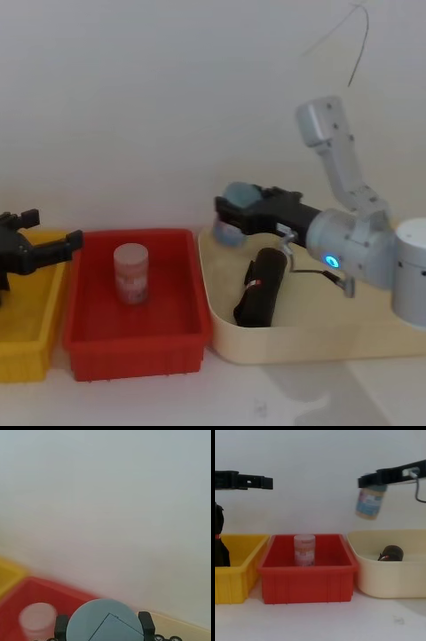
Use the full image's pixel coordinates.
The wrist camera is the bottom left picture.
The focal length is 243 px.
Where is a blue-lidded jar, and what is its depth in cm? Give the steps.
Position in the image: (104, 633)
Opposite edges: (66, 637), (143, 634)
Size in pixels = √((143 - 66)² + (637 - 634)²) = 77 px
True size ≈ 4.6 cm
Depth = focal length · true size / size in pixels = 243 · 4.6 / 77 = 14.5 cm
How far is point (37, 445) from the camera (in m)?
0.304
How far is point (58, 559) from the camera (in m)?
0.416
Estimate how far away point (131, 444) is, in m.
0.242
